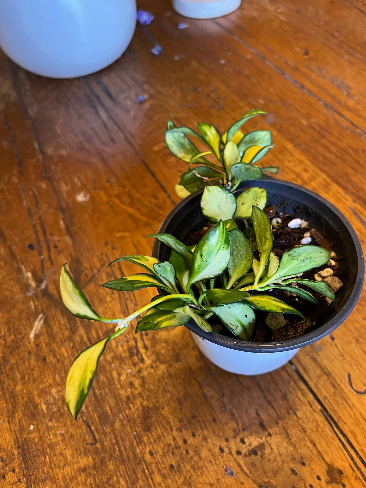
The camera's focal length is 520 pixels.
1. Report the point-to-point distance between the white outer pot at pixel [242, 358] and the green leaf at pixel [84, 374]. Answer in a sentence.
Taking depth into account, the white outer pot at pixel [242, 358] and the green leaf at pixel [84, 374] are 0.127 meters apart.
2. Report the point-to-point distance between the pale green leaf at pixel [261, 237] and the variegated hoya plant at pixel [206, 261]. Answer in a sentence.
Taking depth into account, the pale green leaf at pixel [261, 237] and the variegated hoya plant at pixel [206, 261] are 0.042 meters apart.
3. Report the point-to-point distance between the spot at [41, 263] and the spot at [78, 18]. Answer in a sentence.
Taking depth into account, the spot at [41, 263] and the spot at [78, 18] are 0.252 meters apart.
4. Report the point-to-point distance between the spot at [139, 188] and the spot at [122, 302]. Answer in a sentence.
Taking depth into account, the spot at [139, 188] and the spot at [122, 302] are 0.128 meters apart.
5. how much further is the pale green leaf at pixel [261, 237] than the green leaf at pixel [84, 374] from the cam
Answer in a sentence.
The pale green leaf at pixel [261, 237] sits deeper in the scene than the green leaf at pixel [84, 374], by 0.048 meters.
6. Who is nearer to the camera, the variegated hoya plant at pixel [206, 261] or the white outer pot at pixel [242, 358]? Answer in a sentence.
Between the white outer pot at pixel [242, 358] and the variegated hoya plant at pixel [206, 261], the nearer to the camera turns out to be the variegated hoya plant.
